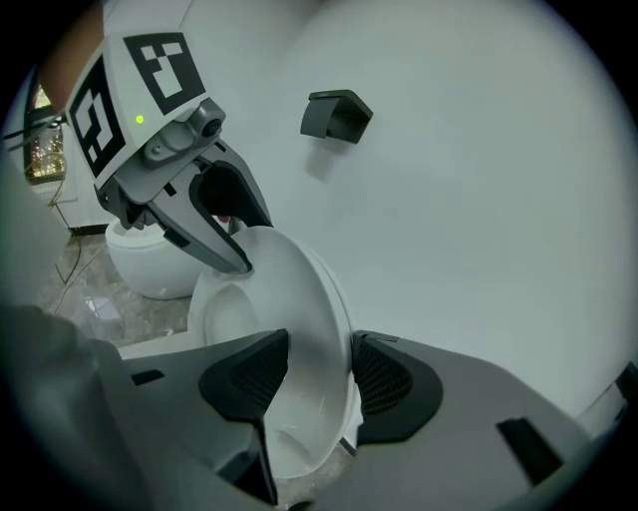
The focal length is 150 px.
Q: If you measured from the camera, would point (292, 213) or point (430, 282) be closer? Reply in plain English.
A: Comparing point (292, 213) with point (430, 282), the nearer to the camera is point (430, 282).
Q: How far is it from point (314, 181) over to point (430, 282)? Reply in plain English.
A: A string stretched from point (314, 181) to point (430, 282) would measure 43.7 cm.
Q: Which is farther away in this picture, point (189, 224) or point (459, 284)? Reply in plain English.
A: Measured from the camera, the farther of point (189, 224) and point (459, 284) is point (459, 284).
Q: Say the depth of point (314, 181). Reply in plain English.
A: The distance between the lens and point (314, 181) is 46.1 cm.
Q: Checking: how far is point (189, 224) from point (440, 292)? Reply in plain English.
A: The direct distance between point (189, 224) and point (440, 292) works out to 37.1 cm.
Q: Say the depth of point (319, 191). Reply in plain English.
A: Seen from the camera, point (319, 191) lies at a depth of 44.8 cm.
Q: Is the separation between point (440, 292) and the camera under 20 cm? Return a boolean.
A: False
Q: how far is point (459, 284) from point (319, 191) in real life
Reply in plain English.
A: From point (319, 191) to point (459, 284) it is 43.7 cm.
